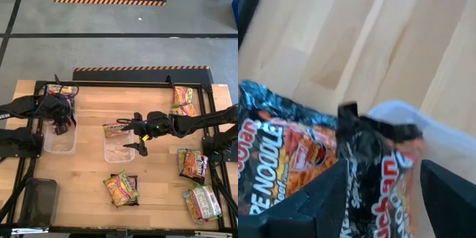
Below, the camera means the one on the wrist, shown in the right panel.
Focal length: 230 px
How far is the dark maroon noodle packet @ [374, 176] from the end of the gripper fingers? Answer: The dark maroon noodle packet @ [374, 176] is located 1.1 centimeters from the end effector's fingertips.
